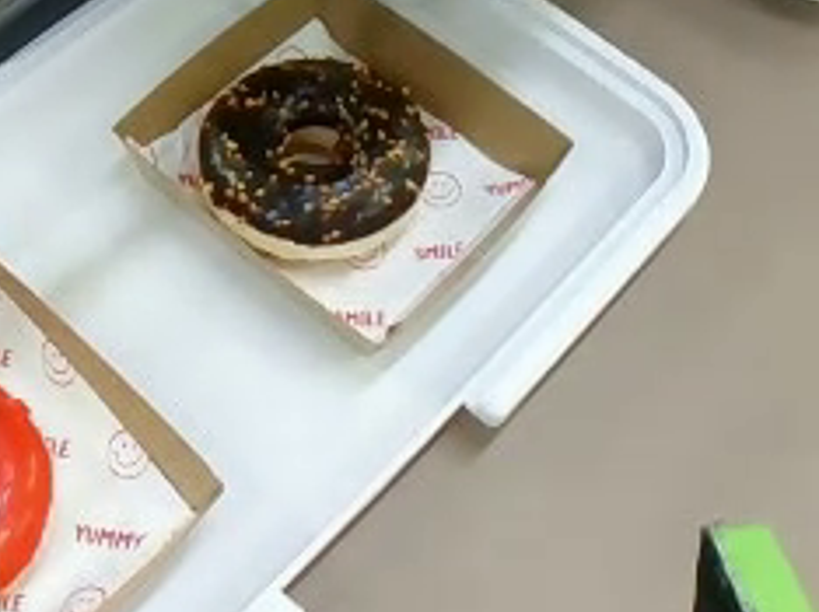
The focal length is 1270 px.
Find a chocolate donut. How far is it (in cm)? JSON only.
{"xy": [309, 148], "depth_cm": 50.4}
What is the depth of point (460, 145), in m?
0.54
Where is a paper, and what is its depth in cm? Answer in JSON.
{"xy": [117, 508], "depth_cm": 44.2}
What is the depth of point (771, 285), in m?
0.52
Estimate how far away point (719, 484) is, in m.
0.47
